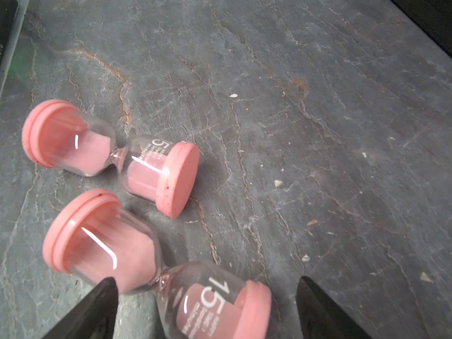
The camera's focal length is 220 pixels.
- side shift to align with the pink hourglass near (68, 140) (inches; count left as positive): 3.5
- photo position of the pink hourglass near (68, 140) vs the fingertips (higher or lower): higher
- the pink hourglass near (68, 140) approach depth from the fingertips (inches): 2.8
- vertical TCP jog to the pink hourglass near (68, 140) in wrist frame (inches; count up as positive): 1.6
